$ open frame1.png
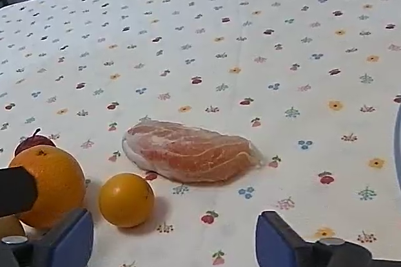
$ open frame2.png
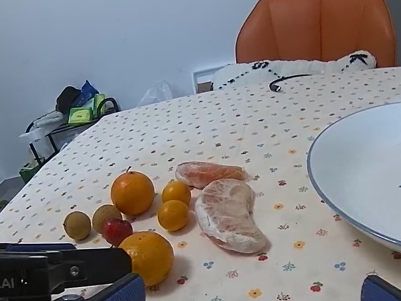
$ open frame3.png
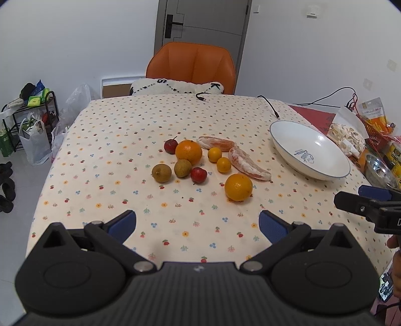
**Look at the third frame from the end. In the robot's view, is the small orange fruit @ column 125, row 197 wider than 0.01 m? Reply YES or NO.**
YES.

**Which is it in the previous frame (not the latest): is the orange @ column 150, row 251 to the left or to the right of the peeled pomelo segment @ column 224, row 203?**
left

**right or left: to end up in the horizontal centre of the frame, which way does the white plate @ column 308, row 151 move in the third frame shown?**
left

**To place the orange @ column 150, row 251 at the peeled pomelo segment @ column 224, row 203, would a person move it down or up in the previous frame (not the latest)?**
up

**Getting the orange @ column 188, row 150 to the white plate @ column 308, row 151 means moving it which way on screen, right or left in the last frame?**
right

